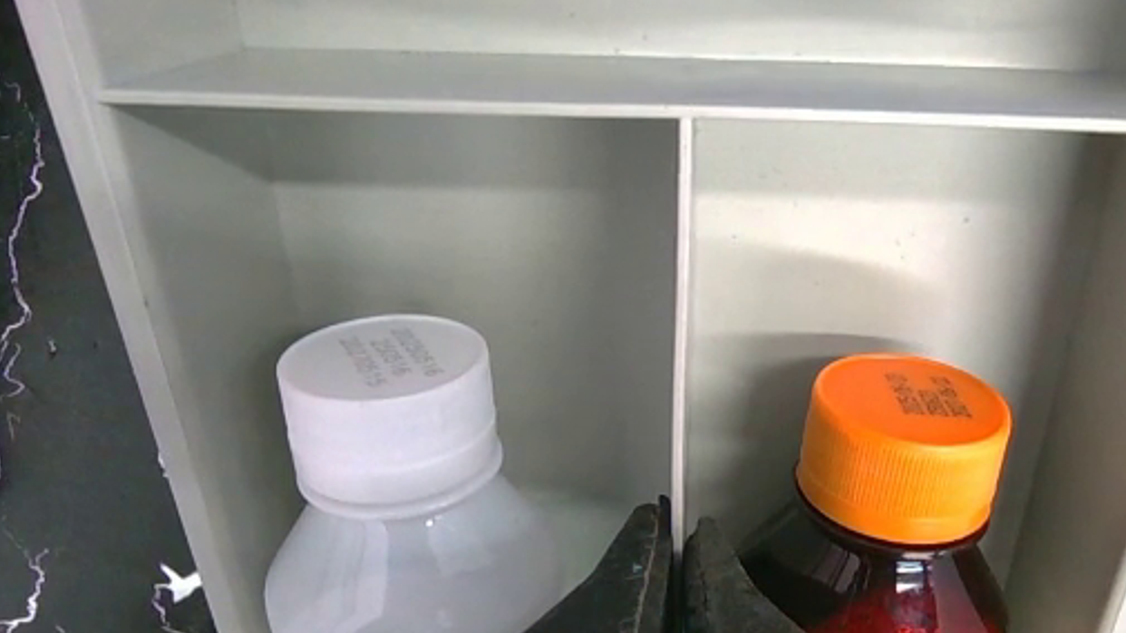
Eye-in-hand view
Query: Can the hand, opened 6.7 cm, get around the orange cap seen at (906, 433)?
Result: Yes
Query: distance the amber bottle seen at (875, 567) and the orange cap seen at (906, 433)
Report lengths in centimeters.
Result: 2.2 cm
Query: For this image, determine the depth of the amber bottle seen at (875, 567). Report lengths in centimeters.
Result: 13.0 cm
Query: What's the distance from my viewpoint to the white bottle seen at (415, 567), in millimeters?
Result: 128 mm
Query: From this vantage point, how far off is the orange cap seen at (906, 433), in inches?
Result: 4.8 in
